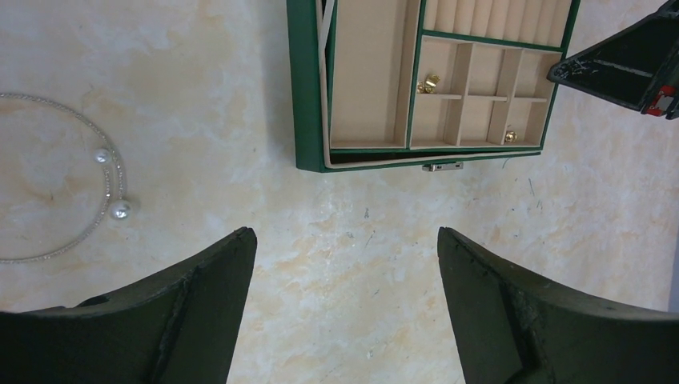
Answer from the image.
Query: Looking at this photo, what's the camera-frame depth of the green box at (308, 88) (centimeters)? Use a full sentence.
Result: The green box at (308, 88) lies at roughly 25 cm from the camera.
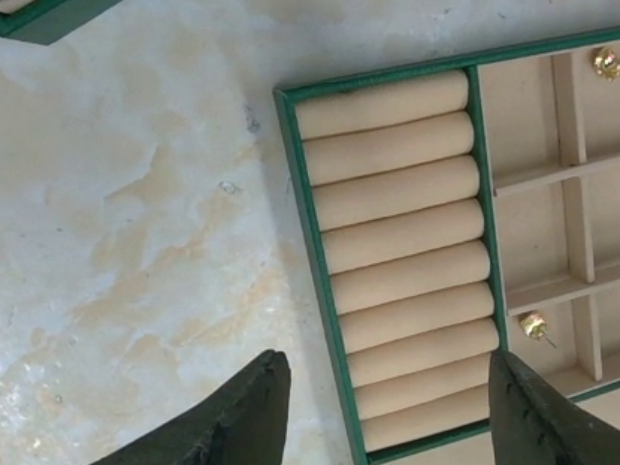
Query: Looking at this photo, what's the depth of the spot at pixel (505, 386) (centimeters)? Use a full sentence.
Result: The spot at pixel (505, 386) lies at roughly 12 cm from the camera.
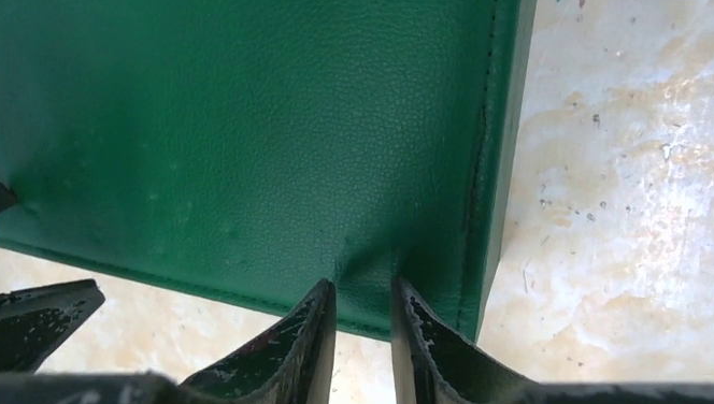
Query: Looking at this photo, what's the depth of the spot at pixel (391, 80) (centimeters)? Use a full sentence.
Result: The spot at pixel (391, 80) lies at roughly 13 cm from the camera.
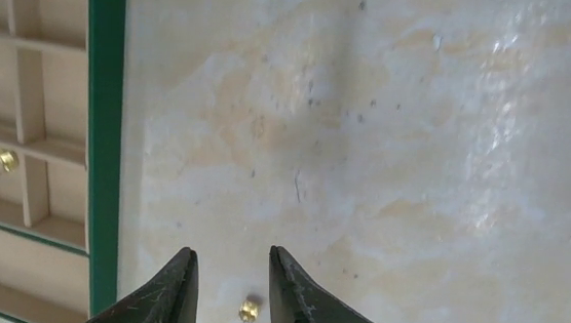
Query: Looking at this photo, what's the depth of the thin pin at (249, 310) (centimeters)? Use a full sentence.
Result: The thin pin at (249, 310) lies at roughly 23 cm from the camera.
